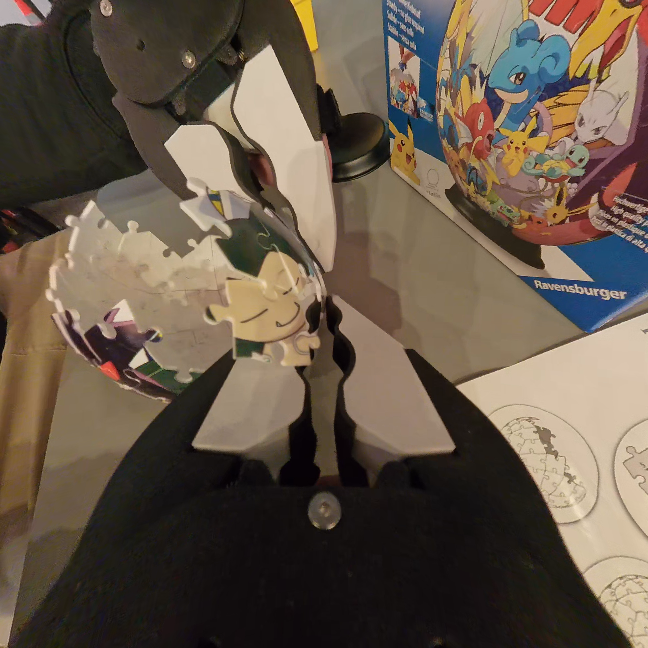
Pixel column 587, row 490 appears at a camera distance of 12.3 cm.
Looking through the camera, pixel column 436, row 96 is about 15.4 cm away.
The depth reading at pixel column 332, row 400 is 17.1 cm.
